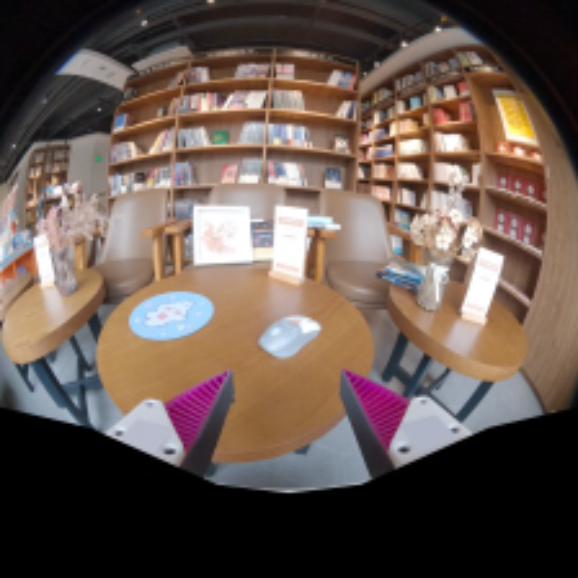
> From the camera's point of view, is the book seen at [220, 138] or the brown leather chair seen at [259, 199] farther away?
the book
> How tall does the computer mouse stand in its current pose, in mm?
approximately 38 millimeters
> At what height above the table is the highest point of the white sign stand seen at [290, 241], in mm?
approximately 195 millimeters
